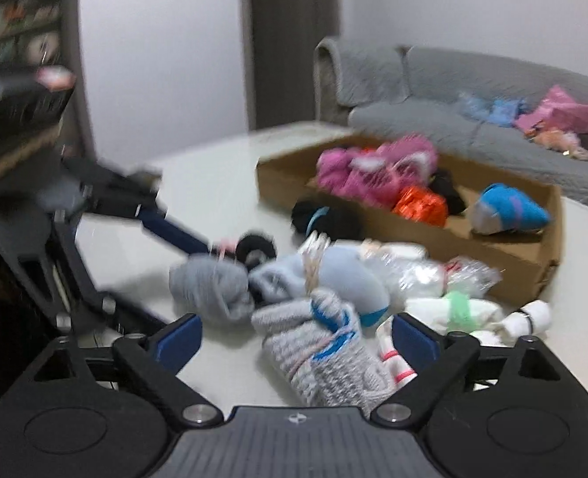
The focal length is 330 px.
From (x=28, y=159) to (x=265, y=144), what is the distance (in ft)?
1.731

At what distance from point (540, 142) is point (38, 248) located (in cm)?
141.3

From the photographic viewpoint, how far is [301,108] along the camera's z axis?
2.401 metres

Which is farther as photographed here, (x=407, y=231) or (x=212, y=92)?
(x=212, y=92)

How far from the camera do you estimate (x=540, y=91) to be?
112.4cm

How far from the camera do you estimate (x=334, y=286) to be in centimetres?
19.8

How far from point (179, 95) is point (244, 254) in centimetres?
149.7

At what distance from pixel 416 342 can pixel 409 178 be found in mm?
255

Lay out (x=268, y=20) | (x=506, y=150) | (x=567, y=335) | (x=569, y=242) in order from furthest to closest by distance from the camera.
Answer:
(x=268, y=20), (x=506, y=150), (x=569, y=242), (x=567, y=335)

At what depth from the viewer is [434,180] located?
13.50 inches

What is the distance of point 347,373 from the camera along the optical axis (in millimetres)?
145

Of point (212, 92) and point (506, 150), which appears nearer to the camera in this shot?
point (506, 150)

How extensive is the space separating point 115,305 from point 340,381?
0.113 m

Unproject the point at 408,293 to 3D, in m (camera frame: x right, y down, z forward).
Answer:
(0.076, 0.036, 0.206)

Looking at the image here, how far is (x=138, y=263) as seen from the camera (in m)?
0.303

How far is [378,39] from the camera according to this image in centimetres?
183.3

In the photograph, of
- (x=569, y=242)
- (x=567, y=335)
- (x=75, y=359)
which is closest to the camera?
(x=75, y=359)

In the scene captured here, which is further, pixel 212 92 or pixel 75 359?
pixel 212 92

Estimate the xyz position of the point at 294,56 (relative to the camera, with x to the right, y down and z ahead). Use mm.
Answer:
(3, -1373, 2215)

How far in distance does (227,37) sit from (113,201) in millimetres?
1643

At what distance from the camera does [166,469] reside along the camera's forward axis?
0.130 feet

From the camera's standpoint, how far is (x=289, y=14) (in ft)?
6.737

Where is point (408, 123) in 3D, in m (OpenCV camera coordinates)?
(0.479, -0.485, 1.258)
